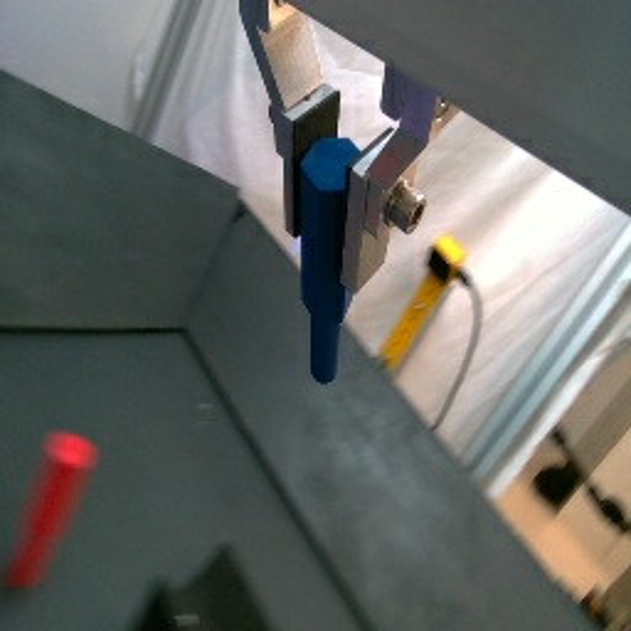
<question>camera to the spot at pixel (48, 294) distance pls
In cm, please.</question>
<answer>43.9 centimetres.</answer>
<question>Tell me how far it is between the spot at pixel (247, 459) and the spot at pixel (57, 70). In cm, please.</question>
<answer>79.5 centimetres.</answer>
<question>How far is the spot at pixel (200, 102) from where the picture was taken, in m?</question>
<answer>0.845 metres.</answer>
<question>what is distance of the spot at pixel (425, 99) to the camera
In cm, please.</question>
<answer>8.7 centimetres.</answer>
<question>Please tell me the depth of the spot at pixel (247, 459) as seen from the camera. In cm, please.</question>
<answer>51.7 centimetres.</answer>
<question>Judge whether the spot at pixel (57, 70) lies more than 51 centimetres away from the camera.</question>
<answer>Yes.</answer>
